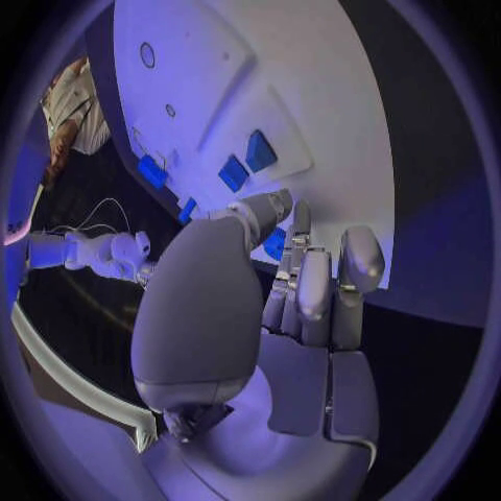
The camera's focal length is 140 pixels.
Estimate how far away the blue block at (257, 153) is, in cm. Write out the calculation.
Physical size ≈ 1.9 cm
Edge pixels: (249, 140), (266, 166)
Size in pixels = √((266 − 249)² + (166 − 140)²) = 31 px
Distance from the camera = focal length × physical size / size in pixels = 140 × 1.9 / 31 = 8.6 cm
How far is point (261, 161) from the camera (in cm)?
8.8
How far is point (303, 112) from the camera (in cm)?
6.7
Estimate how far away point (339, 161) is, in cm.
7.7
